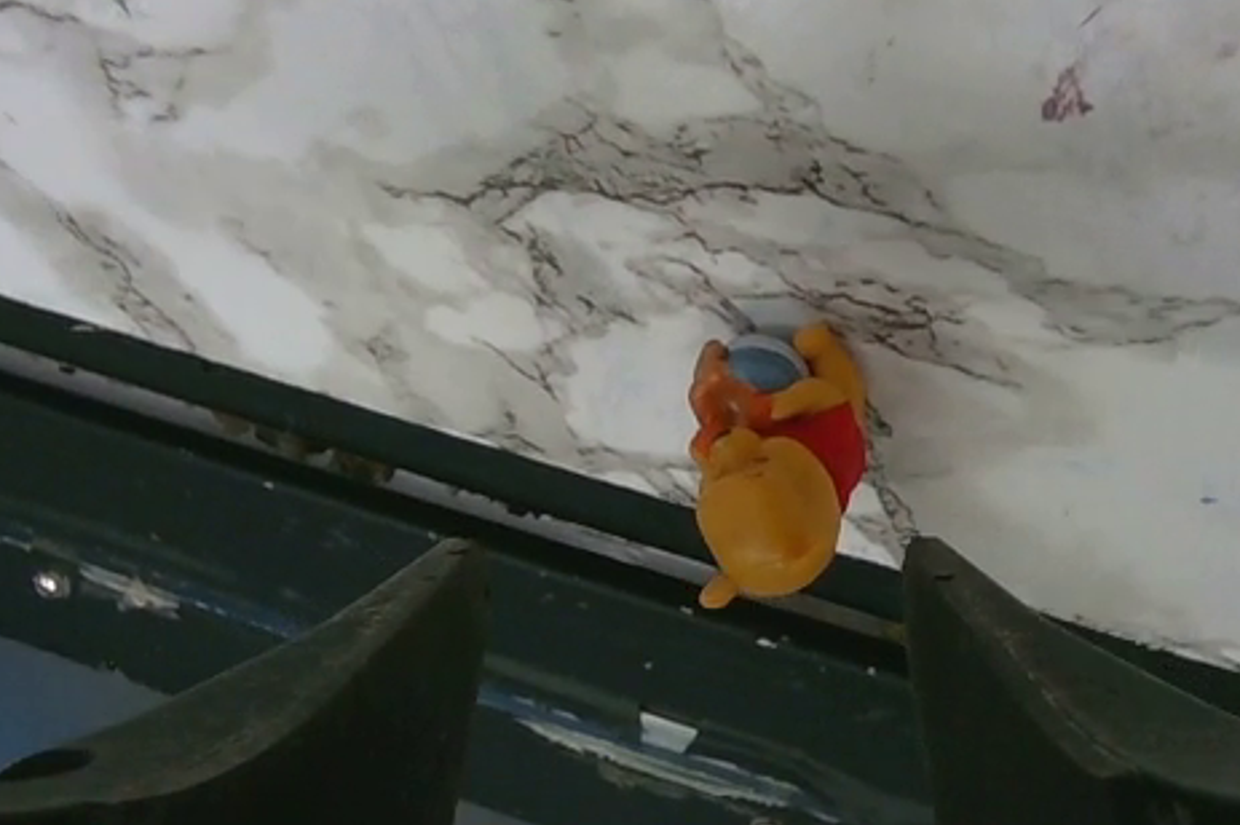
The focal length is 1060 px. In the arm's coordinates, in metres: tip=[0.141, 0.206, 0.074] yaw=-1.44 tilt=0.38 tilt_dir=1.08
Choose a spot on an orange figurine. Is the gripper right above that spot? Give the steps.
Orange figurine: at (778, 443)
Spot straight below the gripper: (763, 415)
Gap right in the image ≈ 0.004 m
Gap up in the image ≈ -0.003 m
Image right, in the arm's axes = (cos(yaw), sin(yaw)) = (cos(-1.44), sin(-1.44)) = (0.130, -0.991)
Image up, in the arm's axes = (-sin(yaw), cos(yaw)) = (0.991, 0.130)
Move = gap right · image right + gap up · image up = 0.004 · (0.130, -0.991) + (-0.003) · (0.991, 0.130) = (-0.002, -0.004) m
Goal = tip + move = (0.141, 0.206) + (-0.002, -0.004) = (0.139, 0.202) m
Distance to move = √((-0.002)² + (-0.004)²) = 0.004 m
Lined up (within 0.02 m)? 0.004 < 0.02, so yes
